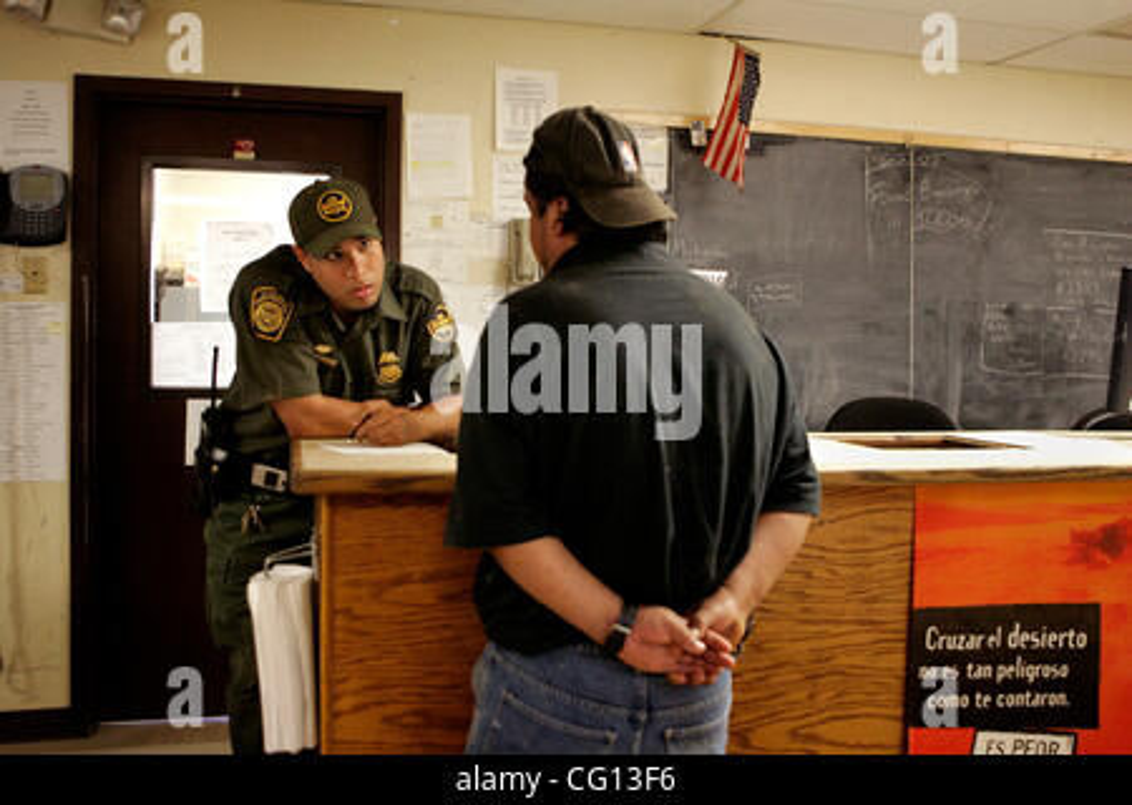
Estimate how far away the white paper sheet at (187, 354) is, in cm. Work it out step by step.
Edges: (150, 354), (235, 354)
Physical size ≈ 29.4 cm
Size in pixels = 235 − 150 = 85 px
Focal length ≈ 950 px
Depth = focal length × physical size ÷ size in pixels = 950 × 29.4 ÷ 85 = 328.6 cm
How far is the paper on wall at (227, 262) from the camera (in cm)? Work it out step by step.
Edges: (223, 221), (223, 314)
Physical size ≈ 32.6 cm
Size in pixels = 314 − 221 = 93 px
Depth = focal length × physical size ÷ size in pixels = 950 × 32.6 ÷ 93 = 333.0 cm
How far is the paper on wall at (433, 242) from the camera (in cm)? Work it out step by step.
Edges: (442, 199), (442, 285)
Physical size ≈ 30.8 cm
Size in pixels = 285 − 199 = 86 px
Depth = focal length × physical size ÷ size in pixels = 950 × 30.8 ÷ 86 = 340.2 cm
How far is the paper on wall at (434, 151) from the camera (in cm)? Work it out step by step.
Edges: (439, 113), (439, 200)
Physical size ≈ 31.5 cm
Size in pixels = 200 − 113 = 87 px
Depth = focal length × physical size ÷ size in pixels = 950 × 31.5 ÷ 87 = 344.0 cm
